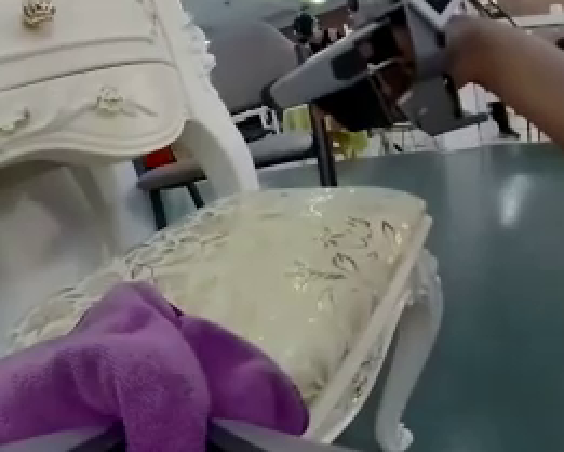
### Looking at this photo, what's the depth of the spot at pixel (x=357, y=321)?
18.8 centimeters.

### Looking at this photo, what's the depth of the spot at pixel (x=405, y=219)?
27.8 centimeters.

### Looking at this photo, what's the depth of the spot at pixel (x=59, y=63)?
23.9 centimeters.

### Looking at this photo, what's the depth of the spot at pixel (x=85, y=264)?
66.9 centimeters.

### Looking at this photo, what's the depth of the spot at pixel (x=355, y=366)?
17.7 centimeters.

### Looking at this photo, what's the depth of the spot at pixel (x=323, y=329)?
17.2 centimeters.

